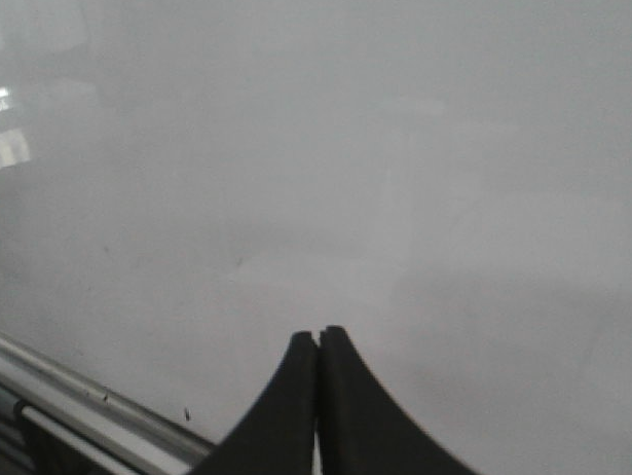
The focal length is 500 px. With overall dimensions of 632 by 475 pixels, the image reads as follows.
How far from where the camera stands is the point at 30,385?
1.545 ft

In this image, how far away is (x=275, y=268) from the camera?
0.762 feet

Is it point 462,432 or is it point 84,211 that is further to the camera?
point 84,211

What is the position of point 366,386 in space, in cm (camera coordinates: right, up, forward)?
(0.9, -2.6, 8.7)

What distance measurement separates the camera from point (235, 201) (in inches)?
9.00

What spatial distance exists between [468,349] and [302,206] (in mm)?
86

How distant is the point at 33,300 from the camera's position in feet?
1.27

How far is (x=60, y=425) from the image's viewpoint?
492 mm

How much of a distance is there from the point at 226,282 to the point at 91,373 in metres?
0.20

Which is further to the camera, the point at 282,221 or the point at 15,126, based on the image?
the point at 15,126

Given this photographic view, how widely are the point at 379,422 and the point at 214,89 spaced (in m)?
0.17

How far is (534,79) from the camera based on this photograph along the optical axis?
145 mm

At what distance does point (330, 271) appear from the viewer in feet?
0.70

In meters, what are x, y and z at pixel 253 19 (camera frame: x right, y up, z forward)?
(-0.023, 0.081, 0.187)

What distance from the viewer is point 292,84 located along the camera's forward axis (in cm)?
18.9

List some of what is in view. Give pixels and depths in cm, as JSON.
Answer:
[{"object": "ledge", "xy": [82, 405], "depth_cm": 43.7}, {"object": "whiteboard", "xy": [400, 147], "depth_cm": 17.5}]

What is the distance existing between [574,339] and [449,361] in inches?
1.90

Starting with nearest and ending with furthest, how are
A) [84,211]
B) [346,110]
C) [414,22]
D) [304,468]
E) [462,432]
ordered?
[304,468] → [414,22] → [346,110] → [462,432] → [84,211]
